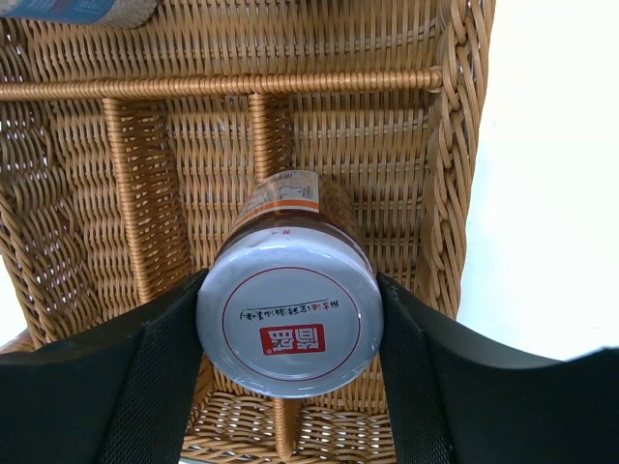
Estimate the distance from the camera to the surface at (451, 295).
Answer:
approximately 7.8 inches
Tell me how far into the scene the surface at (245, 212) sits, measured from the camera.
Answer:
approximately 5.9 inches
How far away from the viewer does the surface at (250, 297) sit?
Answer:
approximately 4.5 inches
